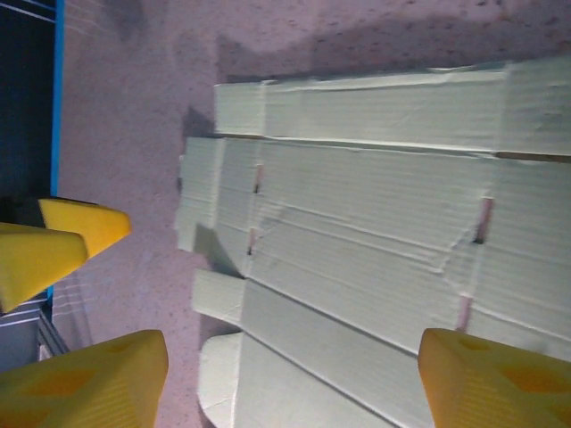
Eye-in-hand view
Depth of the point at x=289, y=407 from the viewer? I need it in centimetres.
23.3
Depth of the point at x=13, y=71 from the viewer? I need it in centimetres.
55.9
Depth of the point at x=273, y=86 from the viewer? I need it in centimetres.
23.4
Depth of the point at x=215, y=238 from the viewer? I need it in centimetres.
28.2
Depth of the point at x=56, y=152 from the viewer? I need it in centimetres.
59.2
Depth of the point at x=239, y=322 from the viewer? I need it in centimetres.
26.5
